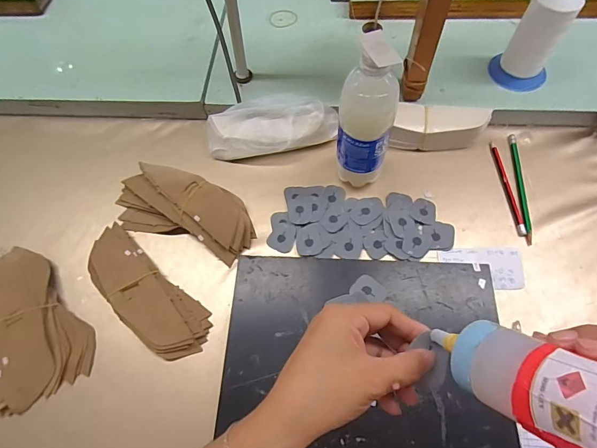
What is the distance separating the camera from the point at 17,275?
1.543ft

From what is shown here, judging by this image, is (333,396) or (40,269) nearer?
(333,396)

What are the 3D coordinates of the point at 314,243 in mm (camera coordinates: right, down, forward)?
(21, 26, 486)

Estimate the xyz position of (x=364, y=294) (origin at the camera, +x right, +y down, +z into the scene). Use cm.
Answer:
(7.5, 8.0, 42.1)

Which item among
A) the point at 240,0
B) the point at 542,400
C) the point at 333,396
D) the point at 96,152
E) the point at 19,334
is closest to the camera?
the point at 542,400

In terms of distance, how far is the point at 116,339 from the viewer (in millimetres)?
445

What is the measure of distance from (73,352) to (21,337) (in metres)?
0.06

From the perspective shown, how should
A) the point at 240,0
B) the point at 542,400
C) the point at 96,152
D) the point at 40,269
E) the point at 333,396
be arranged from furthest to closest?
the point at 240,0 → the point at 96,152 → the point at 40,269 → the point at 333,396 → the point at 542,400

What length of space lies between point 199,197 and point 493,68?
0.48 metres

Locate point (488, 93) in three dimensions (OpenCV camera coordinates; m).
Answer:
(0.284, -0.195, 0.558)

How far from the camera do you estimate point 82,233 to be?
512 millimetres

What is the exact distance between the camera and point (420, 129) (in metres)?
0.51

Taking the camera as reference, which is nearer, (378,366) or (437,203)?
(378,366)

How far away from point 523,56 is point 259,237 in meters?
0.45

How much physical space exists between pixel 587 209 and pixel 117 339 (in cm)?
61.5

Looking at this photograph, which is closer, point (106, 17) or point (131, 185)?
point (131, 185)

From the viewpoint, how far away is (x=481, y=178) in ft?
1.71

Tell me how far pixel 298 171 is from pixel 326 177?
0.04m

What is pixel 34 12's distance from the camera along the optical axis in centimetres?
65.7

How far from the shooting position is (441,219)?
0.50 m

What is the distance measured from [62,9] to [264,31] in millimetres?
376

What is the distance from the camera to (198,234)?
48.0cm

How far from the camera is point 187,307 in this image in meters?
0.45
